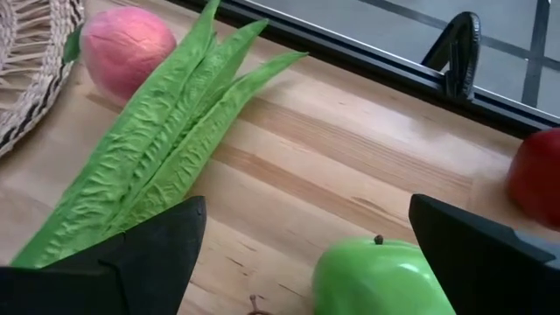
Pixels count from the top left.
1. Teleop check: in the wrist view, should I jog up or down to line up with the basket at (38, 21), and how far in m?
up by 0.084 meters
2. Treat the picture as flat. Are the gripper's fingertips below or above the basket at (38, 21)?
below
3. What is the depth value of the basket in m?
roughly 0.279 meters
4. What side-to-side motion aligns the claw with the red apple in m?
right by 0.164 meters
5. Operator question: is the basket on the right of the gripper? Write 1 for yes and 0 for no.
0
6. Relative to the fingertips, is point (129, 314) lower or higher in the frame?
lower
